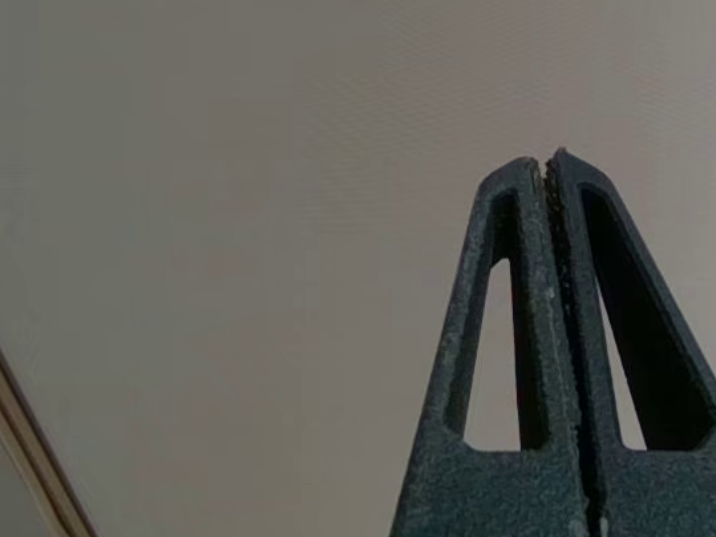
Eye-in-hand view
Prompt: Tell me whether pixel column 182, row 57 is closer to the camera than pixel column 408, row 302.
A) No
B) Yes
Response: B

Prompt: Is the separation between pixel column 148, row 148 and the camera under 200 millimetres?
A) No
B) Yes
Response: A

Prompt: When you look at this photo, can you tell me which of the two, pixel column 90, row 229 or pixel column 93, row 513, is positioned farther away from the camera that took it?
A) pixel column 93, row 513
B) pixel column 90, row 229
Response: A

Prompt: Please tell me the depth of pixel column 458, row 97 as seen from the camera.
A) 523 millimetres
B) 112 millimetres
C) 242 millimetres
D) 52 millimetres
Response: A

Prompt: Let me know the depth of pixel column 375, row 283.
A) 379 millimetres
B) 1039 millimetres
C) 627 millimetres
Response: C

